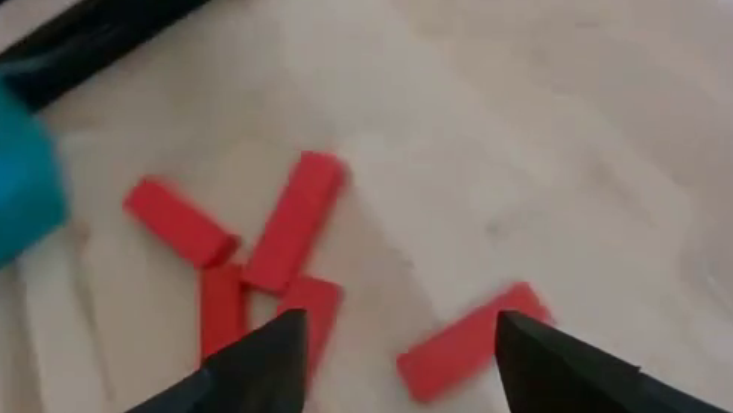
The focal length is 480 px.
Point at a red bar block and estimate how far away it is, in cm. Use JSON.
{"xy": [179, 224], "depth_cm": 31.2}
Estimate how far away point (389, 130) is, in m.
0.31
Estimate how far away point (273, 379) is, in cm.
7.4
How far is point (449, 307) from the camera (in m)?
0.26
